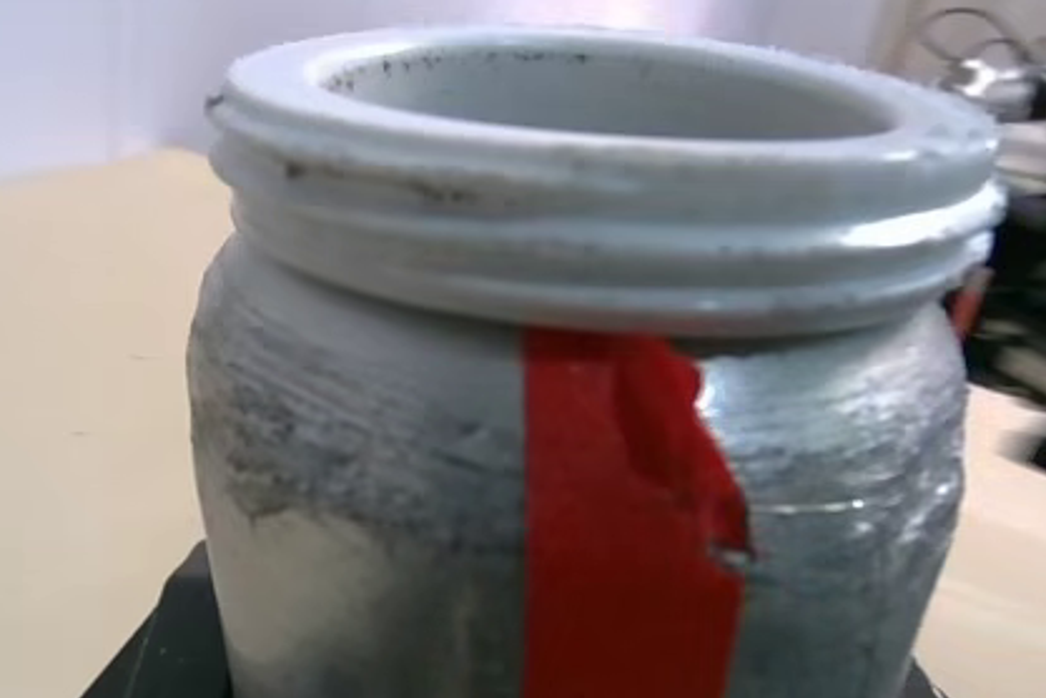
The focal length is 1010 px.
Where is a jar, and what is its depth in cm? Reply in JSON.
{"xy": [452, 515], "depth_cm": 5.4}
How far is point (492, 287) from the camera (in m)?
0.053
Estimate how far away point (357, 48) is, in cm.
6.7
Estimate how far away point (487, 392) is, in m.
0.054
